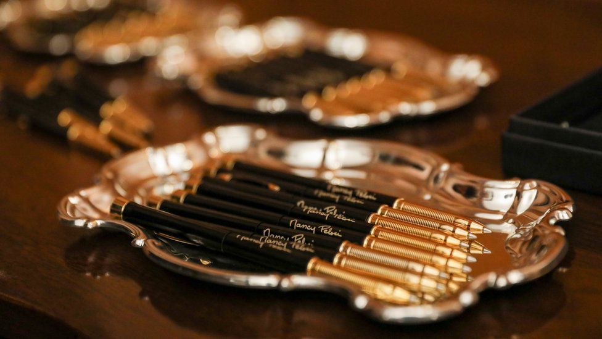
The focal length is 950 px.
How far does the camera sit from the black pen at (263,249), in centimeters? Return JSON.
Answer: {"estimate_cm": 39.1}
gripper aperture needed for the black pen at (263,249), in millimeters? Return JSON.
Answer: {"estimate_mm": 10}
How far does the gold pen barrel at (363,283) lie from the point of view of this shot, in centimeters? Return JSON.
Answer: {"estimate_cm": 36.9}
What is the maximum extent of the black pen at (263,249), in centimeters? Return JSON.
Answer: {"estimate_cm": 13.3}
